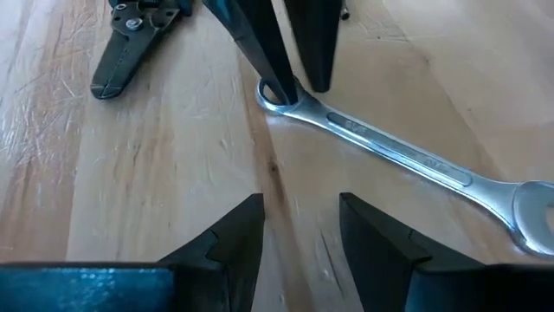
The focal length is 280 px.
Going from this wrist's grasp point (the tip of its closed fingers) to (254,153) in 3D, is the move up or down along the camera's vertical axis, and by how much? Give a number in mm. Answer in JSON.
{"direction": "up", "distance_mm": 21}

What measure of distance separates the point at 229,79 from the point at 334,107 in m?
0.051

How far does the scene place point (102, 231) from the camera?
0.102 meters

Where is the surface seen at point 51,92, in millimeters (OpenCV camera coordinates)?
(-110, -32, 134)

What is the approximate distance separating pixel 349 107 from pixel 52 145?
13.2 cm

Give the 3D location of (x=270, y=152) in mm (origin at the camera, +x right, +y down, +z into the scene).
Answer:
(-3, -2, 115)

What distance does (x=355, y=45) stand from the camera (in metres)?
0.143

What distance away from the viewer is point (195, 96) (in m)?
0.128

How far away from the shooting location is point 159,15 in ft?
0.478

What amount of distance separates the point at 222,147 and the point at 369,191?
6.1 cm

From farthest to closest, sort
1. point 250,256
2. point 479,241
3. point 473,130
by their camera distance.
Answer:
1. point 473,130
2. point 479,241
3. point 250,256

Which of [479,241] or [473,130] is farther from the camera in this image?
[473,130]

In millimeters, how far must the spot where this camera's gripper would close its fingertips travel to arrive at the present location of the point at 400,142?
47

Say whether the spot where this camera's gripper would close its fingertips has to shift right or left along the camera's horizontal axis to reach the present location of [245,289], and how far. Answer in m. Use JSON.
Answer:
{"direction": "left", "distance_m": 0.019}

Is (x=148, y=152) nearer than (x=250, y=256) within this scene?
No

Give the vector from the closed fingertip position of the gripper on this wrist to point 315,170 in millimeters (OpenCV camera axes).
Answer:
(4, -14, 2)

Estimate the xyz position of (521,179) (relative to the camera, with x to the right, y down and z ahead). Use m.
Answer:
(0.094, 0.008, 0.108)

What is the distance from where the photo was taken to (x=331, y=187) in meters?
0.108

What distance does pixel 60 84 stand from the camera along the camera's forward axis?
136 mm

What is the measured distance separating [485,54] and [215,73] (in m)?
0.134

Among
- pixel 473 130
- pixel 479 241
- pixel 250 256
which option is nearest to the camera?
pixel 250 256

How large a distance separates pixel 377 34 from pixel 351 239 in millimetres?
110

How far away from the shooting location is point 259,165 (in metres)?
0.112

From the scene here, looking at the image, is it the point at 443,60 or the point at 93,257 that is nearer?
the point at 93,257

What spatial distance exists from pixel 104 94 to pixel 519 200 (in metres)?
0.174

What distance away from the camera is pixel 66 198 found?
4.32 inches

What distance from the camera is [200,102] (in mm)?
126
